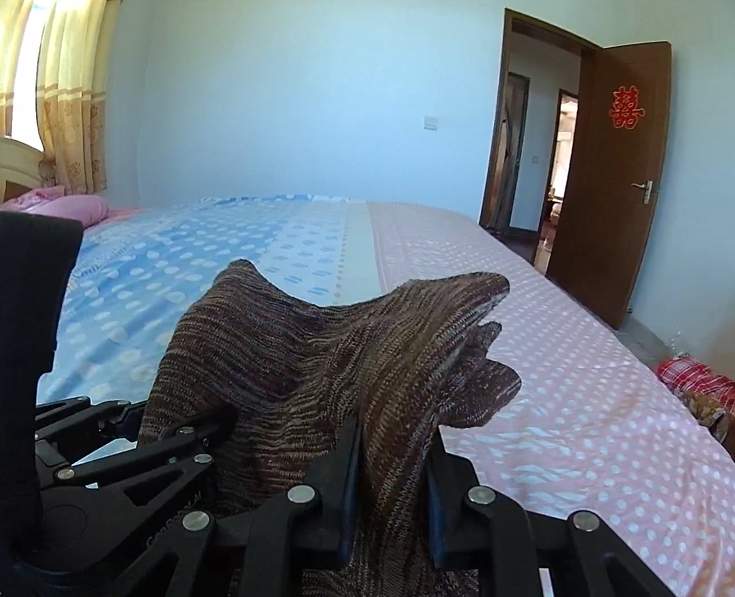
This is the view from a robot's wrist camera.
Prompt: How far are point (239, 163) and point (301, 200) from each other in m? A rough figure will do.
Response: around 1.1 metres

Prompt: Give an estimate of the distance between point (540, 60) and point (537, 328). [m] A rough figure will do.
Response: around 4.3 metres

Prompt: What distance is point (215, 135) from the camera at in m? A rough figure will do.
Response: around 2.0 metres

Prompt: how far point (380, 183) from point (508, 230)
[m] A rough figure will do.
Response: around 2.3 metres

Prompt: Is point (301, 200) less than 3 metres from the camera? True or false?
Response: true

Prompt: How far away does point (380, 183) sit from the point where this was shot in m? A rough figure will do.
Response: around 2.2 metres

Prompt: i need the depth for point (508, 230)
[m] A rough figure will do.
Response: around 3.9 metres

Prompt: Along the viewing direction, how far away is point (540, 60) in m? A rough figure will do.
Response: around 3.1 metres

